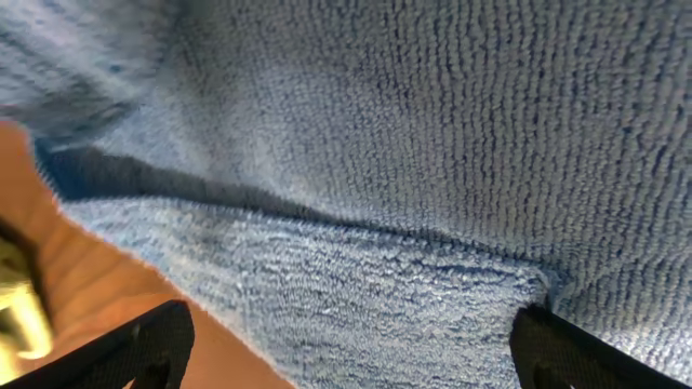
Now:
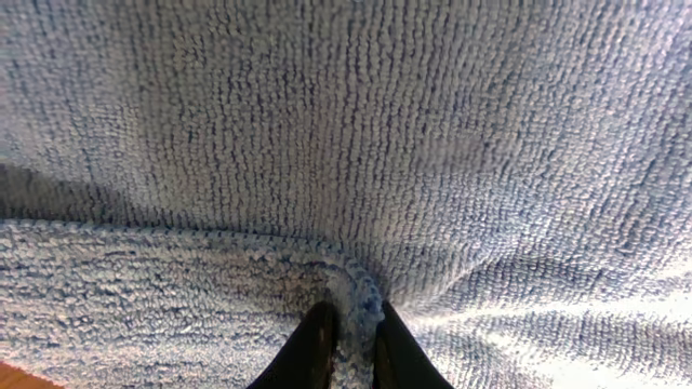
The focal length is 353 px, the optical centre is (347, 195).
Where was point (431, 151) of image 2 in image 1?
moved
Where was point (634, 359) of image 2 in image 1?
out of view
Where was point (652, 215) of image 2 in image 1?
out of view
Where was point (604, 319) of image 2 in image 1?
out of view
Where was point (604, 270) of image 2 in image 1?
out of view
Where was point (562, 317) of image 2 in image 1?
out of view
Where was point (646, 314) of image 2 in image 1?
out of view
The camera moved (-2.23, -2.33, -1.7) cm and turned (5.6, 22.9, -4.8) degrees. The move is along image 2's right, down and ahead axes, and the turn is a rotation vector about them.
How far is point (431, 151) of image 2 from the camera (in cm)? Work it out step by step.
Same point in image 1: it moved, so can't triangulate
Depth by eye ≈ 7.4 cm
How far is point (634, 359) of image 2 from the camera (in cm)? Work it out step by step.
Same point in image 1: out of view, so can't triangulate
Depth by eye ≈ 9.8 cm
